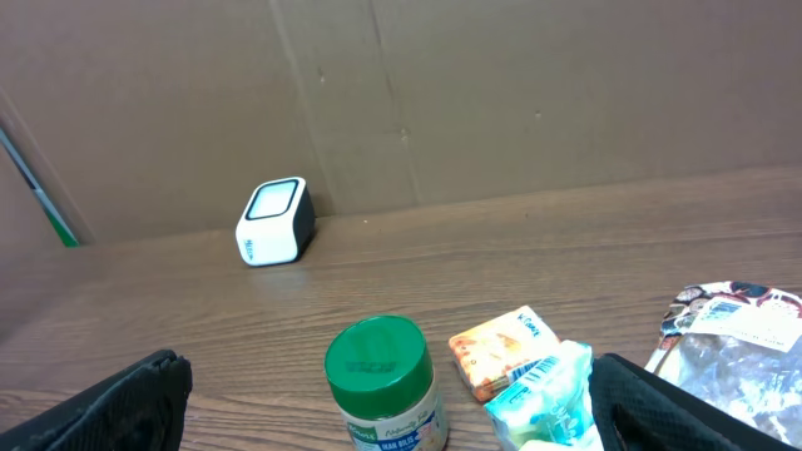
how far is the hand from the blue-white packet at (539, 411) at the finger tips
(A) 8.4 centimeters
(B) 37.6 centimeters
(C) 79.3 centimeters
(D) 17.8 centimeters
D
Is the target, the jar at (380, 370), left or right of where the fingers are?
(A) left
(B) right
A
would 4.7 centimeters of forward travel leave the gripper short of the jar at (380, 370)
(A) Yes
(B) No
A
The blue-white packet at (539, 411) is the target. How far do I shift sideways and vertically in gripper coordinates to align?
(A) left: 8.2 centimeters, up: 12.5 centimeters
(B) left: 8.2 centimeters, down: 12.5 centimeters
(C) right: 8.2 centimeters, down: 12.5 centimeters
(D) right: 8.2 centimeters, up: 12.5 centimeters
C
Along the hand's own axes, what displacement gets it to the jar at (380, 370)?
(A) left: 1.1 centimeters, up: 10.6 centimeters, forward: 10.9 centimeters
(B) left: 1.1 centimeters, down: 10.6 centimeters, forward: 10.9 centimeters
B
